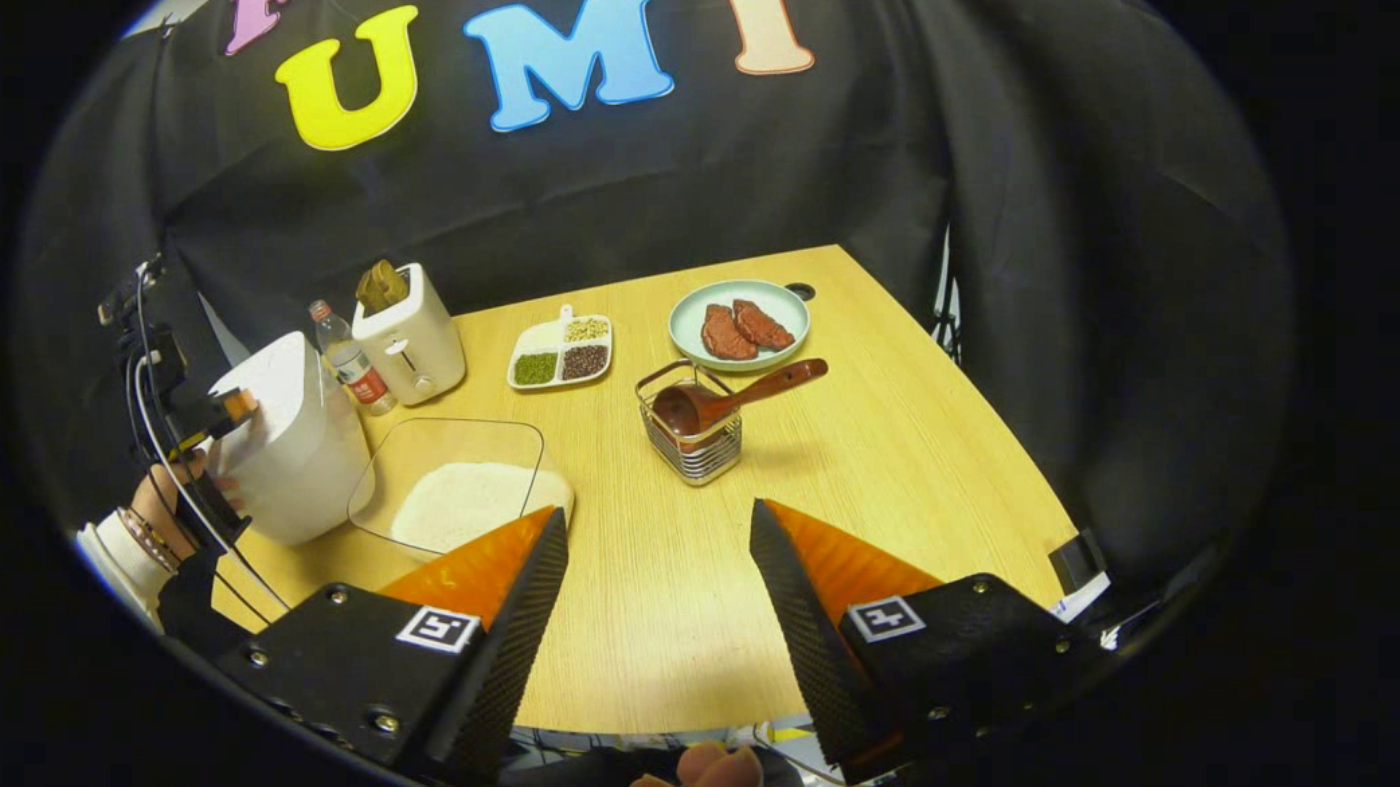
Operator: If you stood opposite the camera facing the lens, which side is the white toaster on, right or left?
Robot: right
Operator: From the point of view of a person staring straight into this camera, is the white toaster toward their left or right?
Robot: right
